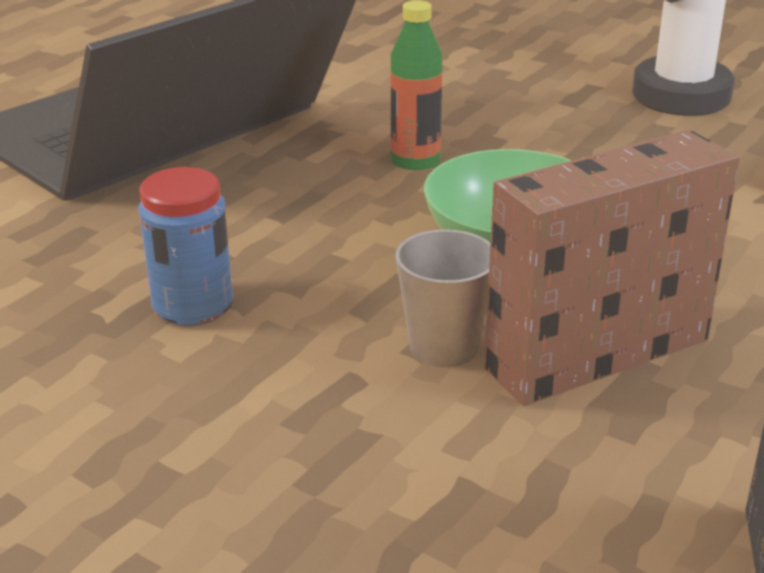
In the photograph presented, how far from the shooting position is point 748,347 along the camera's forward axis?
40.24 inches

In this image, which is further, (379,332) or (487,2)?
(487,2)

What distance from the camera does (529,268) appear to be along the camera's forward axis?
887 millimetres

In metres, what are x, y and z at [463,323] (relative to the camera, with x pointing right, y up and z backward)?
(0.068, -0.031, -0.971)

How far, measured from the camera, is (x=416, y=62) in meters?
1.25

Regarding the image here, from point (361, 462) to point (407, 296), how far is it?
15.2 centimetres

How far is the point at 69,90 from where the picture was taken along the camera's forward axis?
1482 millimetres

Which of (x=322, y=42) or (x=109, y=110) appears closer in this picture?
(x=109, y=110)

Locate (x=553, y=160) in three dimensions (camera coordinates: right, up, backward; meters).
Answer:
(0.176, 0.129, -1.200)

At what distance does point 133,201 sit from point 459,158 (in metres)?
0.35

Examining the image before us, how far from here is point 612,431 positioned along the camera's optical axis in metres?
0.93

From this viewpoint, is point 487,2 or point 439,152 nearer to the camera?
point 439,152

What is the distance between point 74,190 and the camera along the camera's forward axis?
125.3 cm

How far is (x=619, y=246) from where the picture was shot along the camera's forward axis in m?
0.92

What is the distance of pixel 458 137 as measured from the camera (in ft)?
4.54

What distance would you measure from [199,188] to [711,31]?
71.6 cm

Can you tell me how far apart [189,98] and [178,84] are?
1.50 inches
